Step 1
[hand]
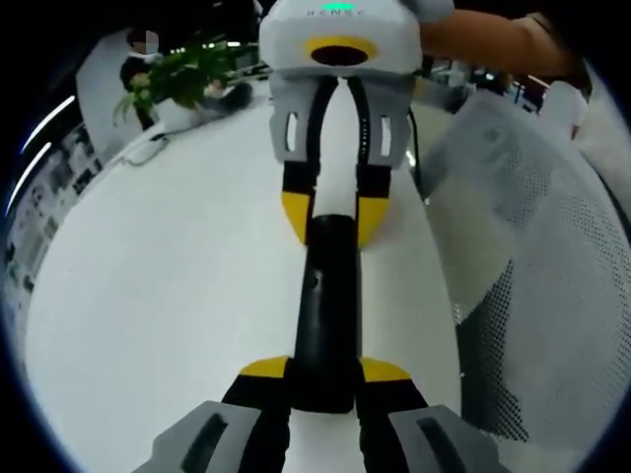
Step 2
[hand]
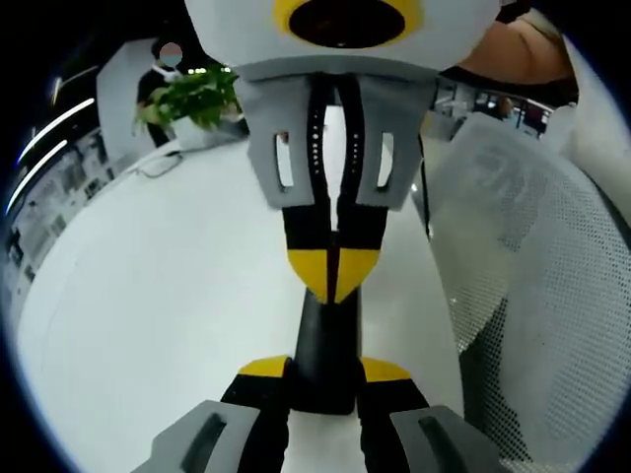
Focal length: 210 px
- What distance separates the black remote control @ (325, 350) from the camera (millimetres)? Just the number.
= 116
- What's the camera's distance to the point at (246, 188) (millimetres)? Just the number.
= 295
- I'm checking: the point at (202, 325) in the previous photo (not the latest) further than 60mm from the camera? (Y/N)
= Y
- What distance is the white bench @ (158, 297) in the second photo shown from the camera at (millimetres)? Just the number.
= 155
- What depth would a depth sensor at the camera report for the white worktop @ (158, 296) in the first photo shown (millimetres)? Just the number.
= 147
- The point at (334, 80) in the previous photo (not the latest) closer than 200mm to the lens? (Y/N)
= Y
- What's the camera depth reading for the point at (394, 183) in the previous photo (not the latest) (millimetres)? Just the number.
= 230
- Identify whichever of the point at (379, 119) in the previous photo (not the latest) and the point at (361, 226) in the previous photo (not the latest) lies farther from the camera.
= point at (361, 226) in the previous photo (not the latest)
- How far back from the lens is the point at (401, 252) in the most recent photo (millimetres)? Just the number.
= 197
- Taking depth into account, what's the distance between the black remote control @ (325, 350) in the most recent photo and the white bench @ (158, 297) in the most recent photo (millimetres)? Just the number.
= 172
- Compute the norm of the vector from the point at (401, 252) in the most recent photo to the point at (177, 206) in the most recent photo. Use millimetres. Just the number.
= 335
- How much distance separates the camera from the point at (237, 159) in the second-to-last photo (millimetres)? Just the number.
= 278
